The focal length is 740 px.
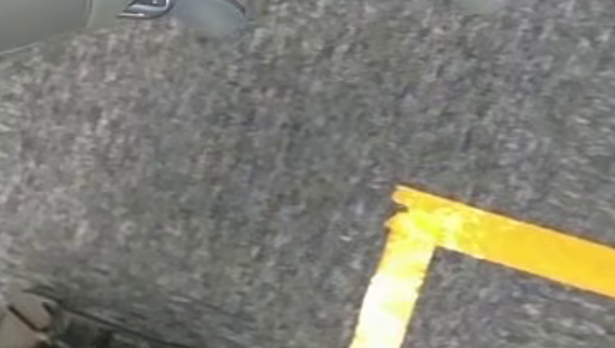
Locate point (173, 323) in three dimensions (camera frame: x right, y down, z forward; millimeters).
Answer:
(-92, 104, 516)

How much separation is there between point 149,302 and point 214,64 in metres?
0.170

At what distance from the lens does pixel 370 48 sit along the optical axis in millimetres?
489

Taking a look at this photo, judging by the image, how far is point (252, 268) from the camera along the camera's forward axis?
509 mm

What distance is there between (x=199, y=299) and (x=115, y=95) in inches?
5.95

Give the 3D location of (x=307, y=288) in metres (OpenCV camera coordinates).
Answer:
(0.000, 0.078, 0.506)

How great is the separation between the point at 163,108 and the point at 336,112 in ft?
0.387

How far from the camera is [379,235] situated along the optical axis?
1.636 ft

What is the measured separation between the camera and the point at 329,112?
495mm

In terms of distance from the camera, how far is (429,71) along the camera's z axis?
48.7cm

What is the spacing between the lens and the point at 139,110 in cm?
50.7

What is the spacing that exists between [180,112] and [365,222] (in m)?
0.146

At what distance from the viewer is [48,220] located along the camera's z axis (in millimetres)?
519

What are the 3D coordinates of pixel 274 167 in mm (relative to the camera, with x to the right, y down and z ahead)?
(-22, -5, 502)

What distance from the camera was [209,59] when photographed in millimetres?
499

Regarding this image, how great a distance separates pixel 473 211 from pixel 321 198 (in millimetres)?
103

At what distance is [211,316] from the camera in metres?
0.514

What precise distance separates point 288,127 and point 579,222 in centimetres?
20.5
